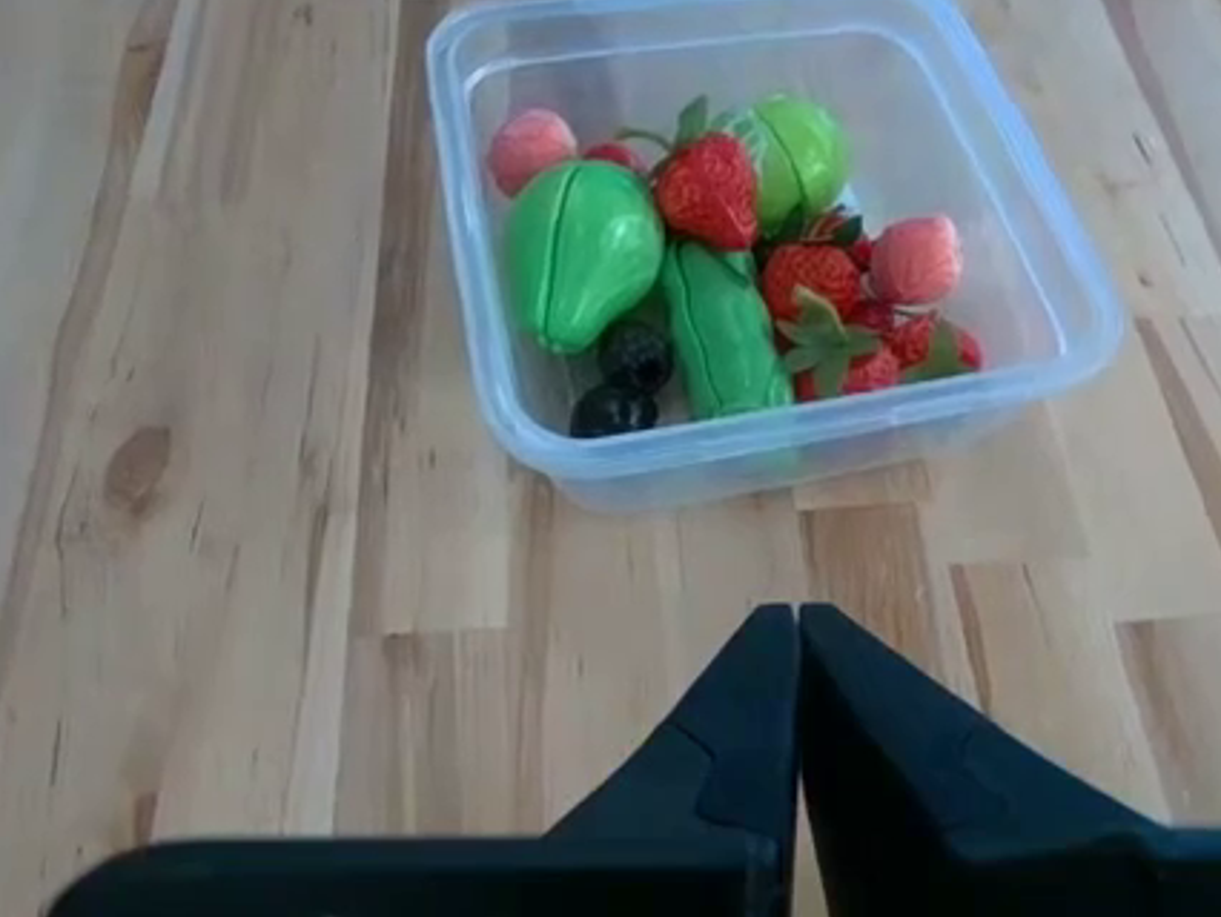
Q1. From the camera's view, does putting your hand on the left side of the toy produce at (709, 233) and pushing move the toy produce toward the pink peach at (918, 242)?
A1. yes

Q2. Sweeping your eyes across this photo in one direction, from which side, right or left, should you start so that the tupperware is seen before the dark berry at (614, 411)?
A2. right

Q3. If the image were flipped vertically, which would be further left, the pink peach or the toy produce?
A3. the toy produce

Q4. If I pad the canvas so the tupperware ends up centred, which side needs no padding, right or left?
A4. left

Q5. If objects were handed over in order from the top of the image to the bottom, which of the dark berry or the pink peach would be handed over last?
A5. the dark berry

